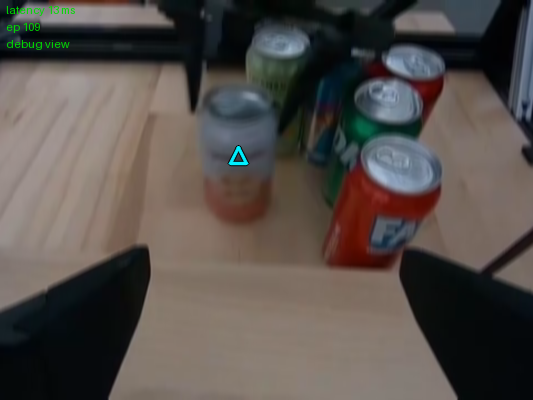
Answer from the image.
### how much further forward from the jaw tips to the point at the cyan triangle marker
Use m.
Approximately 0.188m.

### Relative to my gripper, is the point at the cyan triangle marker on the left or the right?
Left.

